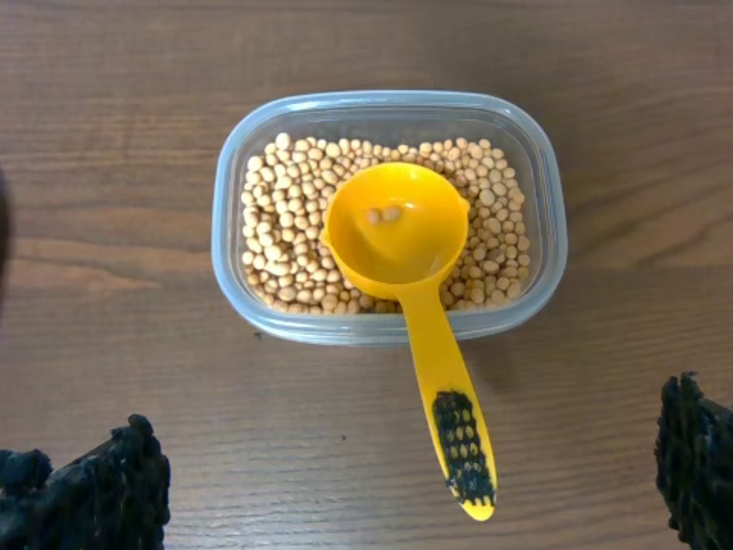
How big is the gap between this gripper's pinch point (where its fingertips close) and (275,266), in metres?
0.153

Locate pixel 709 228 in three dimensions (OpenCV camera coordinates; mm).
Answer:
(221, -30, 305)

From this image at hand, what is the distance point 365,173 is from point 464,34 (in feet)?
0.566

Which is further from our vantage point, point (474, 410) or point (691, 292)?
point (691, 292)

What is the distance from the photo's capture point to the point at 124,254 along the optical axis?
302 mm

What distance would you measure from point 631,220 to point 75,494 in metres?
0.320

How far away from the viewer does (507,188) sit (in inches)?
9.91

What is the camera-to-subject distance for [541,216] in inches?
9.08

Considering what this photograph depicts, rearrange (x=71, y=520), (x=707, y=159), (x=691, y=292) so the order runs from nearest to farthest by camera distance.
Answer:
(x=71, y=520) < (x=691, y=292) < (x=707, y=159)

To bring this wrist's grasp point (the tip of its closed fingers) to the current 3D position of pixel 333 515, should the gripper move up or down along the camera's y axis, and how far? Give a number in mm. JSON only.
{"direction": "down", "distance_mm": 93}

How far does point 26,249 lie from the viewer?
0.304 metres

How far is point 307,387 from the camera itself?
281 millimetres

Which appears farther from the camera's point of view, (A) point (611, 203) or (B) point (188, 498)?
(A) point (611, 203)

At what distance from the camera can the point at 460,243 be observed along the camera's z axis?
0.220m

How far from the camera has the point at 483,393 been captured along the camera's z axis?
279 mm

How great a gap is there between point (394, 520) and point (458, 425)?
102mm

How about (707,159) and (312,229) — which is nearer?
(312,229)

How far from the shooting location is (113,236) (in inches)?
12.04

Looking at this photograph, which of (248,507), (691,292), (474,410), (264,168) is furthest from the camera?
(691,292)

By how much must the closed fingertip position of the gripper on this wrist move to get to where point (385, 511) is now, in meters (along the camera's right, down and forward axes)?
(0.006, 0.092, 0.169)

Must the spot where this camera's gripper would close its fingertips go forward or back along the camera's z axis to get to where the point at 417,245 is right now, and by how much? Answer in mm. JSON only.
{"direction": "forward", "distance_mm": 152}

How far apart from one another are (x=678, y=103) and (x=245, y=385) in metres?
0.342

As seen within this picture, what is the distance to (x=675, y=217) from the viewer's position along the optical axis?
30.7 cm

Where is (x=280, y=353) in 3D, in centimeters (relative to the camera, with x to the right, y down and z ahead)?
(-4.9, 4.5, 28.6)

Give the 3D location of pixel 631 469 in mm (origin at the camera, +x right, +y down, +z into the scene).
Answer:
(147, 108, 267)

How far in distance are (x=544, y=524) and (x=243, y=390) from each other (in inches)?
7.07

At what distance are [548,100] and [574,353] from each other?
0.171 metres
